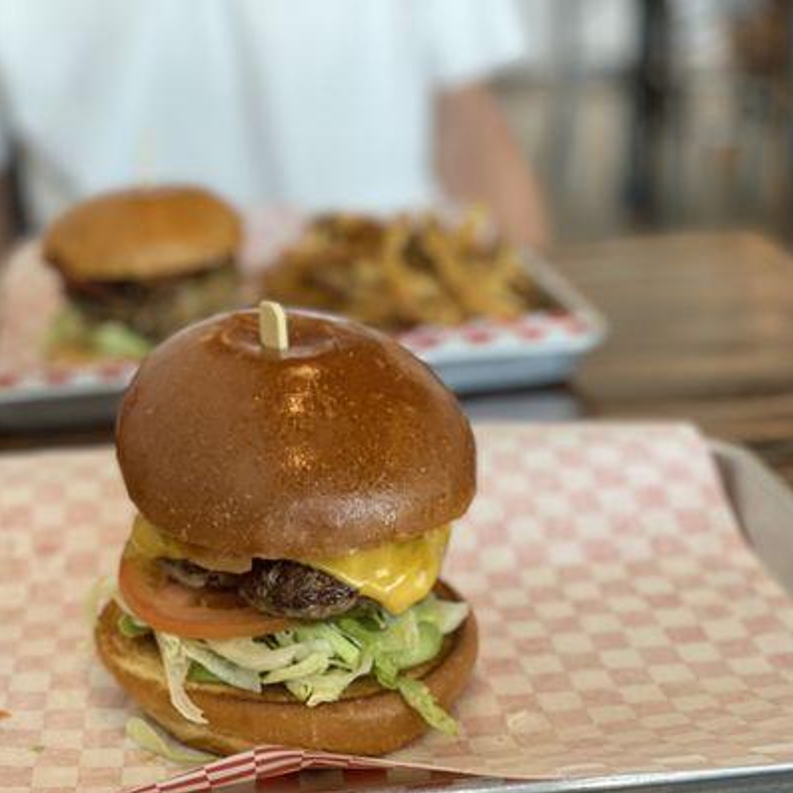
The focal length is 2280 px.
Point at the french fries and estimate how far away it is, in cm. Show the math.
Location: (404, 270)
Opposite edges: (274, 264), (532, 280)
Size in the image = sqrt((532 - 274)^2 + (280 - 264)^2) = 258 px
True size: about 12.2 cm
Distance from the camera = focal length * true size / size in the image = 2280 * 12.2 / 258 = 107.8 cm
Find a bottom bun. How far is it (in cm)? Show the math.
Location: (278, 708)
Opposite edges: (122, 688), (450, 704)
Size in the image = sqrt((450 - 122)^2 + (704 - 688)^2) = 328 px
True size: about 10.6 cm
Distance from the camera = focal length * true size / size in the image = 2280 * 10.6 / 328 = 73.7 cm
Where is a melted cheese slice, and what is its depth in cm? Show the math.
Location: (354, 568)
Opposite edges: (130, 544), (438, 572)
Size in the image = sqrt((438 - 130)^2 + (572 - 544)^2) = 309 px
True size: about 10.0 cm
Distance from the camera = focal length * true size / size in the image = 2280 * 10.0 / 309 = 73.8 cm
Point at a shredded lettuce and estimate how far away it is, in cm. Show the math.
Location: (320, 656)
Opposite edges: (124, 632), (440, 648)
Size in the image = sqrt((440 - 124)^2 + (648 - 632)^2) = 316 px
True size: about 10.2 cm
Distance from the camera = focal length * true size / size in the image = 2280 * 10.2 / 316 = 73.6 cm
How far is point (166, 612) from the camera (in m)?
0.74
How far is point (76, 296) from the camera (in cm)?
108.5
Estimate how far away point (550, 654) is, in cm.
79.9
